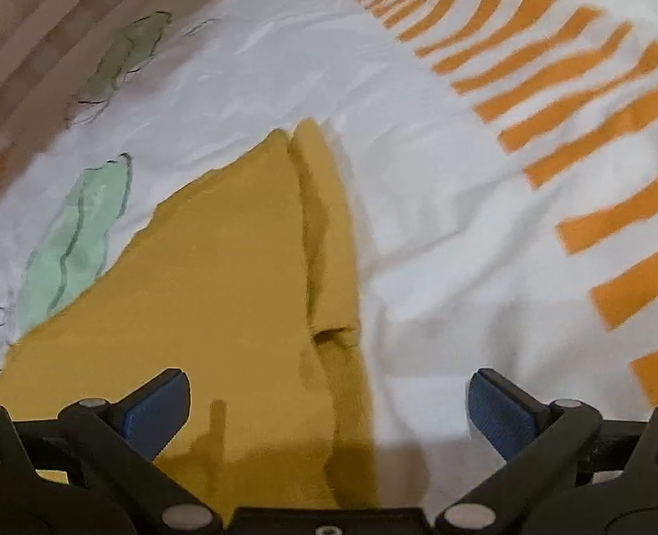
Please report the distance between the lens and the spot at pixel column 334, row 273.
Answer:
That's 19.8 cm.
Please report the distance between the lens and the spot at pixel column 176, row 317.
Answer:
That's 24.5 cm.
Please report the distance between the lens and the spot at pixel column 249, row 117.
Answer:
That's 35.0 cm.
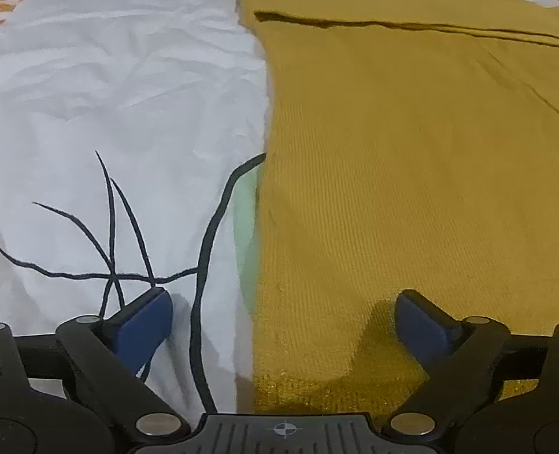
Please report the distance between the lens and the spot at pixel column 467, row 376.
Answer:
That's 7.5 cm.
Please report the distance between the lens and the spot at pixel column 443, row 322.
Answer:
That's 10.5 cm.
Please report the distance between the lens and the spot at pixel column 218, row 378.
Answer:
That's 12.1 cm.
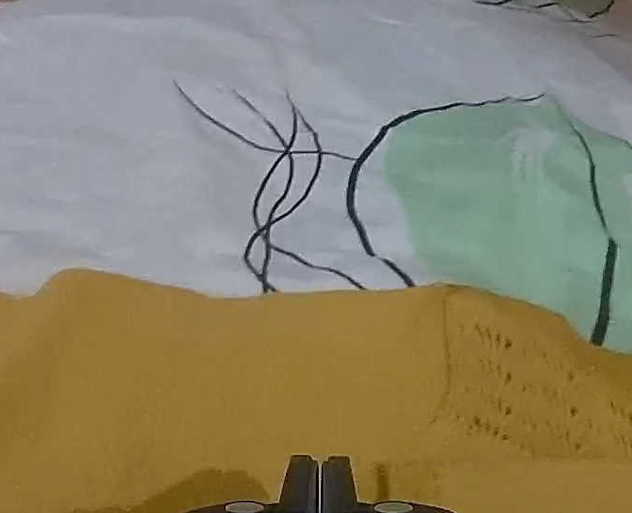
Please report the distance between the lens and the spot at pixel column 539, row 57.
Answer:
That's 53.8 cm.
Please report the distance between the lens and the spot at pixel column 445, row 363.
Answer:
That's 24.0 cm.
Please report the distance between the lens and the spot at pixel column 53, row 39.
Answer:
That's 40.0 cm.
